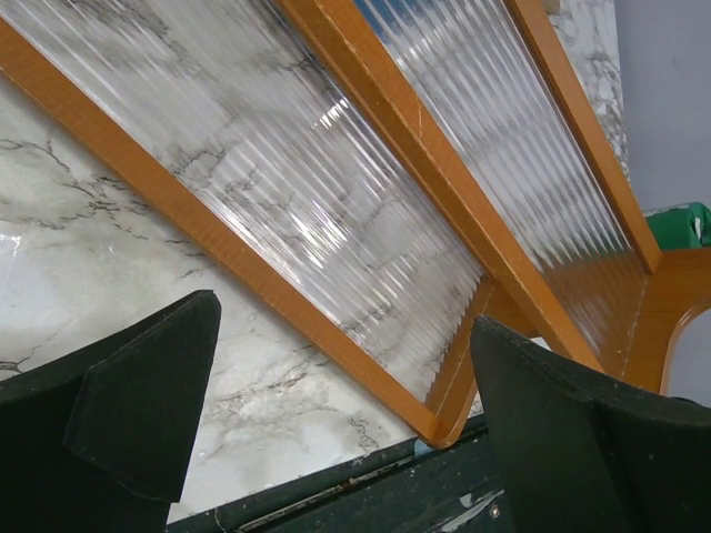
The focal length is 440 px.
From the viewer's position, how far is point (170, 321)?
4.74 inches

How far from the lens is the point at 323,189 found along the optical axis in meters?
0.33

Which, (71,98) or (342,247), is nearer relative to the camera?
(71,98)

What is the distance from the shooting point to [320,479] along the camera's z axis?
0.32m

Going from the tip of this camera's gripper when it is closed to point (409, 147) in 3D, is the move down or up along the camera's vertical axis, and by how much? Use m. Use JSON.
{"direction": "up", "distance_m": 0.067}

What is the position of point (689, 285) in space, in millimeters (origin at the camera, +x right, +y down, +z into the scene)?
(227, 10, 295)

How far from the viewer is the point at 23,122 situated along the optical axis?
218mm

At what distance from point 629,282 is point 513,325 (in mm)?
99

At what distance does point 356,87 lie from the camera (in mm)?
156

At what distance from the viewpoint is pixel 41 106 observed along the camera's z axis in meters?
0.21

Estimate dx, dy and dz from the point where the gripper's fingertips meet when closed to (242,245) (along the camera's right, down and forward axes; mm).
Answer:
(-64, -34, 115)

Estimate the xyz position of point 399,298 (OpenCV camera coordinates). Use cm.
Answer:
(3.5, 2.3, 37.2)

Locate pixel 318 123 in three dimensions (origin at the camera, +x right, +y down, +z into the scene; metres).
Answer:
(-0.031, -0.113, 0.332)

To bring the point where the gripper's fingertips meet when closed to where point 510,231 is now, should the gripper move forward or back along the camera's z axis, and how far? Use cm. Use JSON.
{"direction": "forward", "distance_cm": 5.7}

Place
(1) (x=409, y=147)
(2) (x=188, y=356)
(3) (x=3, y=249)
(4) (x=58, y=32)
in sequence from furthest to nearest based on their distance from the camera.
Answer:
1. (4) (x=58, y=32)
2. (3) (x=3, y=249)
3. (1) (x=409, y=147)
4. (2) (x=188, y=356)

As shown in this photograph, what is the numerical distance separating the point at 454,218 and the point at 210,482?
0.707 ft

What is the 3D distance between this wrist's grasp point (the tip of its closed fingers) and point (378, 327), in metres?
0.21

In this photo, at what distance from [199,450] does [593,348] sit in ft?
0.81

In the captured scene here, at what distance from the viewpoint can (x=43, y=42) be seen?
0.23m

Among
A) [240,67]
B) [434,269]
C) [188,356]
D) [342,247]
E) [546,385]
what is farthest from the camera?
[434,269]

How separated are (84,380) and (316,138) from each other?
0.910 ft

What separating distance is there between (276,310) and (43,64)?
0.17 meters

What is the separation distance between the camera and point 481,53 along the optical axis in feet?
0.67

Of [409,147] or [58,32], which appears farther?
[58,32]

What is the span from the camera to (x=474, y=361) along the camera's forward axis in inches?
5.54

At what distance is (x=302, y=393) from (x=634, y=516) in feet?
0.86

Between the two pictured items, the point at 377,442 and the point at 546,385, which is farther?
the point at 377,442
